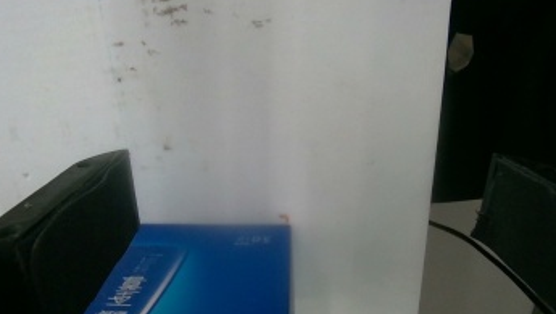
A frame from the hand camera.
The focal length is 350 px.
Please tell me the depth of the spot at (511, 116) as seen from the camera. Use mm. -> Approximately 467 mm.
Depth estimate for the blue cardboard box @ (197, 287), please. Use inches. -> Approximately 10.7 in.
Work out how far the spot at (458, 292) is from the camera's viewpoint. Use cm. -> Approximately 116.2 cm.
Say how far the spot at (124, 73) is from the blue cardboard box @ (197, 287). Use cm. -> Approximately 19.9 cm.
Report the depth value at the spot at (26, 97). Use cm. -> Approximately 32.5 cm.
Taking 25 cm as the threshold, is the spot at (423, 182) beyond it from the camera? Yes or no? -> Yes.
